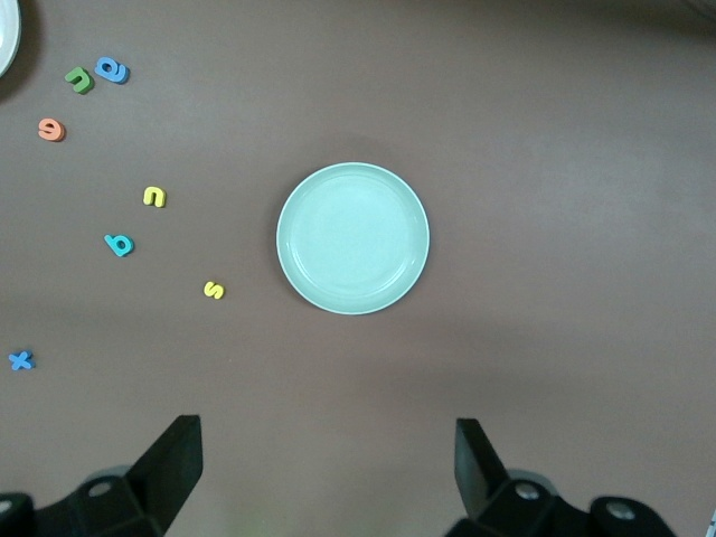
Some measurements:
The spot at (700, 197) closer than the spot at (47, 106)? Write 1 for yes and 0 for no.
0
Please tell me the depth of the spot at (553, 421) as seen from the camera.
Approximately 66.1 cm
Give me the range from the camera to the spot at (667, 90).
Approximately 58.8 cm
Say the depth of the spot at (2, 320).
Approximately 56.7 cm
Distance of the spot at (27, 388) from the lens?
Approximately 58.6 cm
Does the spot at (148, 60) sit beyond the 38 cm mark from the camera? Write 1 for yes and 0 for no.
1
Please compute the straight-line distance between the spot at (47, 106) and the spot at (667, 90).
Approximately 80.8 cm
